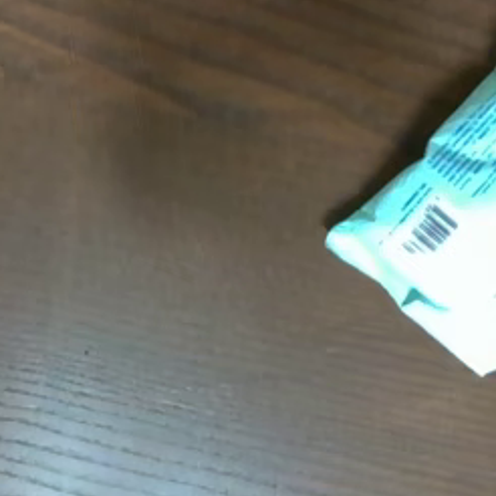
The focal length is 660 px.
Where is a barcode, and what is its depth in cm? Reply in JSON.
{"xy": [436, 224], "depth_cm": 24.0}
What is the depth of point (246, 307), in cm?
26.4
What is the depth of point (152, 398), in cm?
26.2
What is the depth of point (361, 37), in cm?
26.6
